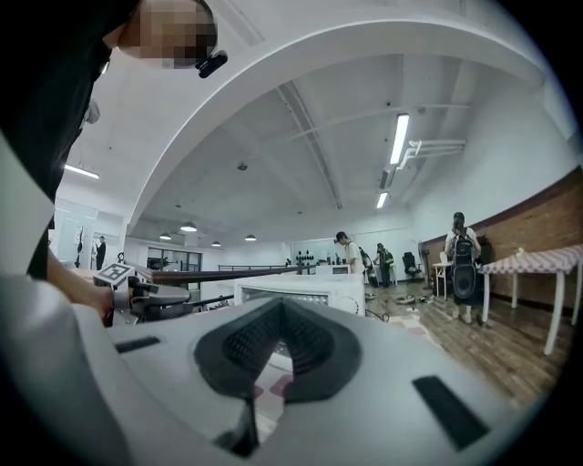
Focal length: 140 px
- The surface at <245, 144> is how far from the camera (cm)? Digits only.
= 263
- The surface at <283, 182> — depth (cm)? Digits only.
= 413
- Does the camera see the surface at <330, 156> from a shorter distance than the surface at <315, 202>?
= Yes.
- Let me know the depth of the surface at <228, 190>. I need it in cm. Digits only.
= 445
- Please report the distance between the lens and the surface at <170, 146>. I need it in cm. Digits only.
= 100
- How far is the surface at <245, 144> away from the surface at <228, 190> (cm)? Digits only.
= 218
